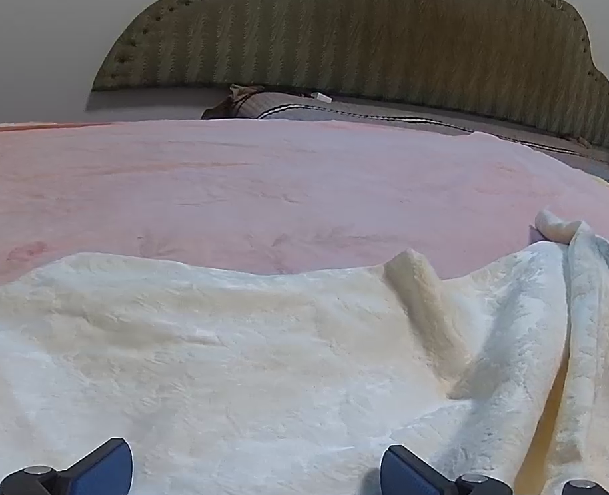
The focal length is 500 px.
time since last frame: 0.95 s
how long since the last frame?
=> It has been 0.95 s since the last frame.
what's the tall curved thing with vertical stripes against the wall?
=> a padded headboard
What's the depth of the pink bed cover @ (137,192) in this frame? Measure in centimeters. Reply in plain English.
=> Along the camera's viewing axis, the pink bed cover @ (137,192) is 39.1 cm out.
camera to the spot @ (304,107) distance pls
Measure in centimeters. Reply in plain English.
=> Along the camera's viewing axis, the spot @ (304,107) is 121.2 cm out.
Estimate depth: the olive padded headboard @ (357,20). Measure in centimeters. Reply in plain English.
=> Looking through the camera, the olive padded headboard @ (357,20) is about 141.9 cm away.
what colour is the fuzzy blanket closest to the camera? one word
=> cream
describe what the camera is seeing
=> A bed with a pink cover and a pale fuzzy blanket in front, a padded headboard behind, and dark gripper tips at the bottom edge.
